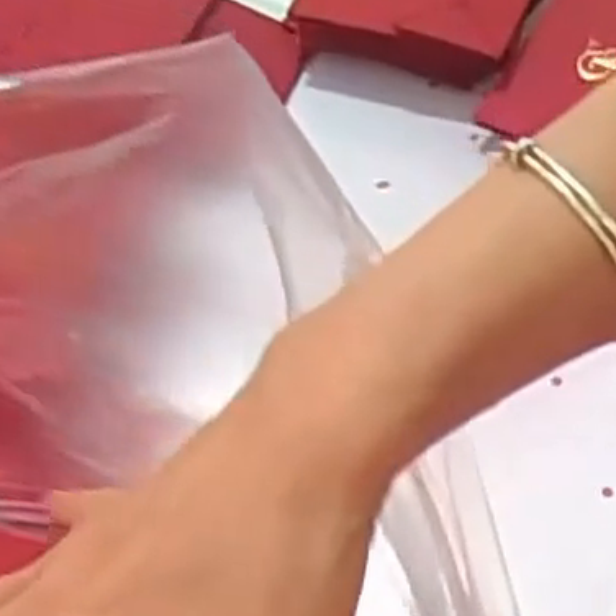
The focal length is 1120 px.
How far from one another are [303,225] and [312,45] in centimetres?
46.4

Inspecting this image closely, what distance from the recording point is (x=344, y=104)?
71.5 cm

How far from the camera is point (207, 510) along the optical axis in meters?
0.235

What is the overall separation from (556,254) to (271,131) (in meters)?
0.072

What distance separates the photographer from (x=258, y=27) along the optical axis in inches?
29.19

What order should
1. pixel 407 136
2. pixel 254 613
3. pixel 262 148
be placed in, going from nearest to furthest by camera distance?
pixel 254 613, pixel 262 148, pixel 407 136

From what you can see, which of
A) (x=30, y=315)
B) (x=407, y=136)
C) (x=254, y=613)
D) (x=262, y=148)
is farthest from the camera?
(x=407, y=136)

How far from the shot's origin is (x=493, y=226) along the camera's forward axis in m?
0.257

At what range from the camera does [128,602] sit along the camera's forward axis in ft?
0.781

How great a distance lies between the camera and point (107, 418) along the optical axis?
0.332 metres

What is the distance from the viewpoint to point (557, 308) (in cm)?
25.2

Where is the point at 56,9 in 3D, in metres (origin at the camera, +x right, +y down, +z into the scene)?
(-0.164, -0.195, 0.738)

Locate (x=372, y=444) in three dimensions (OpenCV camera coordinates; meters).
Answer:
(0.014, 0.028, 0.235)

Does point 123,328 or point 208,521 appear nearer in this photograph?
point 208,521

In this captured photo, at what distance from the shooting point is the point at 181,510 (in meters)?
0.237

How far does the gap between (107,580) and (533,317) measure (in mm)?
108

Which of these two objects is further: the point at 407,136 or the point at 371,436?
the point at 407,136

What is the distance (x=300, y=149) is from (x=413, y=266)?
3.9cm

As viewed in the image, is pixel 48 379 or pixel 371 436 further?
pixel 48 379

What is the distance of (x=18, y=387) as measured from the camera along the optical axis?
1.058 ft

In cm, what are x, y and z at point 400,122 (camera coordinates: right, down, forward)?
(5.9, -11.8, 70.7)

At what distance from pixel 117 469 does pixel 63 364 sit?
0.136 feet

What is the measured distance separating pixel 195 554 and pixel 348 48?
0.527 metres
